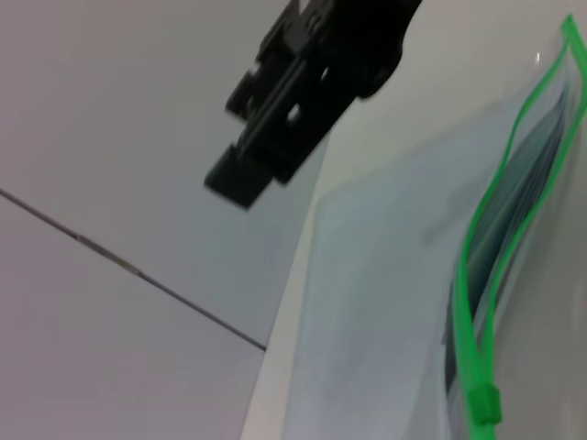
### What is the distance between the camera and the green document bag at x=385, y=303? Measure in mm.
about 354 millimetres

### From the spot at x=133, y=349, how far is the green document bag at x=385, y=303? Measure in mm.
about 162 millimetres

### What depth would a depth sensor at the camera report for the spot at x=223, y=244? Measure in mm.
about 425 millimetres

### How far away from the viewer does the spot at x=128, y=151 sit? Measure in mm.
about 385 millimetres

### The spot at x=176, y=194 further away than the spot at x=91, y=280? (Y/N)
Y

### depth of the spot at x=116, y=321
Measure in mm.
about 352 millimetres

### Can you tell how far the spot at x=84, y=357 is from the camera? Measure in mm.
about 334 millimetres

